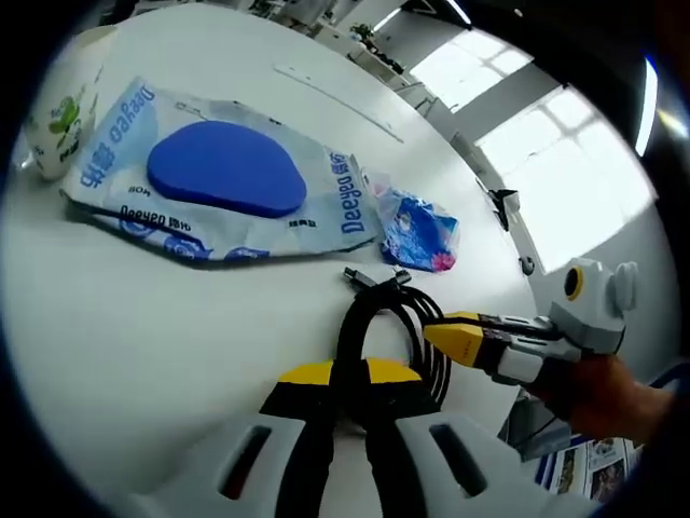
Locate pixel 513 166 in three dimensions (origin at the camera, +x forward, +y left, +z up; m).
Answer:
(1.930, -1.843, 1.038)

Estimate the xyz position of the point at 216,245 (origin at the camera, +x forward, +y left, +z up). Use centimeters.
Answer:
(10.0, 6.8, 0.7)

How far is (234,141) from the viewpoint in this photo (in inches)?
4.97

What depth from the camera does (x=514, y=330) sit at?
0.494 ft

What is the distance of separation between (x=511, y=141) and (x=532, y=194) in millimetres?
720

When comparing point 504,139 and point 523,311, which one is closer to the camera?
point 523,311

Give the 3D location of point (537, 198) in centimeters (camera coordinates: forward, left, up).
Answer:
(172.0, -195.4, 63.3)

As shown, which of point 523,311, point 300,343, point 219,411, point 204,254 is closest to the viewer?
point 219,411

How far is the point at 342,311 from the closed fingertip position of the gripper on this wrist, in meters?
0.027

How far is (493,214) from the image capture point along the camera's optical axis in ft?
3.413

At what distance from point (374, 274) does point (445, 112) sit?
5.121 ft

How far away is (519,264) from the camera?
1114mm

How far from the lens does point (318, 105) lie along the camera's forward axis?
0.259 meters

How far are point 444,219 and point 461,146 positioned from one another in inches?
93.23

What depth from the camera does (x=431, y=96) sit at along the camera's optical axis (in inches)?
111.26

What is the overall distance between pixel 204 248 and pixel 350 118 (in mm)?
308

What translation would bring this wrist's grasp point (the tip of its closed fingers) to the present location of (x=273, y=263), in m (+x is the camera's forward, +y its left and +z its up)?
(0.004, 0.043, 0.047)

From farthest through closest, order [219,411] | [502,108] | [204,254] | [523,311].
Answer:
[502,108] → [523,311] → [204,254] → [219,411]

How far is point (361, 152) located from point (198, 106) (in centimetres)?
20.2

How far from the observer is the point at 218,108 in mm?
125

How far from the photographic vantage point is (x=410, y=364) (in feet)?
0.534

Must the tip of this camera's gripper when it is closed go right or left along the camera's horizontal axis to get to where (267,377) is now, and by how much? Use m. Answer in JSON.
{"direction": "left", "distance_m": 0.039}

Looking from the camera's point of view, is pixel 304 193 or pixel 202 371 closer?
pixel 202 371

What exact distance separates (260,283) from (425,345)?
5.53 inches

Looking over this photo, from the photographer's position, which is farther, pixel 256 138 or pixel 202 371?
pixel 256 138

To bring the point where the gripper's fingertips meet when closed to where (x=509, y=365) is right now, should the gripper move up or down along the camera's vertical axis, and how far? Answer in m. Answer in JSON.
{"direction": "down", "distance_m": 0.022}

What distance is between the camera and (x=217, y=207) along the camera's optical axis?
111 millimetres
